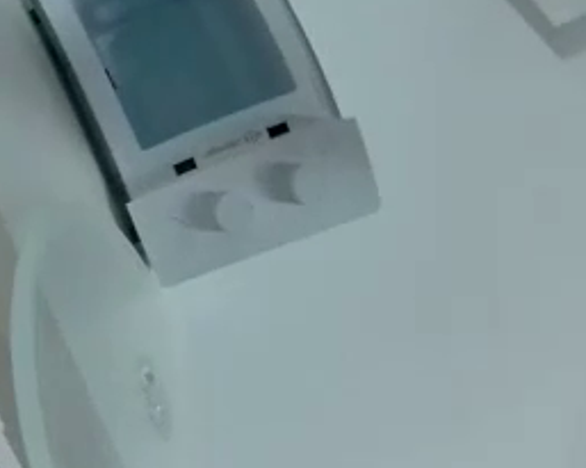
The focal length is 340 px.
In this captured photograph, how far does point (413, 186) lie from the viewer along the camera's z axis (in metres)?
0.851

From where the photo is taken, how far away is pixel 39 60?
27.0 cm

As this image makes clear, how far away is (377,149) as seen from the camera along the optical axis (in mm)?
819

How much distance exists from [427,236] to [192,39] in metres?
0.680

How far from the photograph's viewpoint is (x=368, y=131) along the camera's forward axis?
0.811 meters

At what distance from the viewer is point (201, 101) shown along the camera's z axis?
0.357 meters

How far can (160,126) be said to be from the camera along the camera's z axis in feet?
1.133

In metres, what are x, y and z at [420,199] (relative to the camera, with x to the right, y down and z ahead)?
(0.286, -0.080, 0.858)

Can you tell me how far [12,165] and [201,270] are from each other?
0.220 m

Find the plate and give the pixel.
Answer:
(90, 412)

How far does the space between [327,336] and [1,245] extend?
2.492 feet

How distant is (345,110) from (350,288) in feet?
1.218

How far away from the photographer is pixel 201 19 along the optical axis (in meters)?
0.355

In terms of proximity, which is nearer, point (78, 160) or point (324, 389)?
point (78, 160)

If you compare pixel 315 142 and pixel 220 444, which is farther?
pixel 220 444

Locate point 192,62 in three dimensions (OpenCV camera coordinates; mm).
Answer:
(-88, -181, 353)

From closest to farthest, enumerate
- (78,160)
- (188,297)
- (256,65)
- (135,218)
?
(78,160), (135,218), (256,65), (188,297)

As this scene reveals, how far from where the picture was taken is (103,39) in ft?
1.065
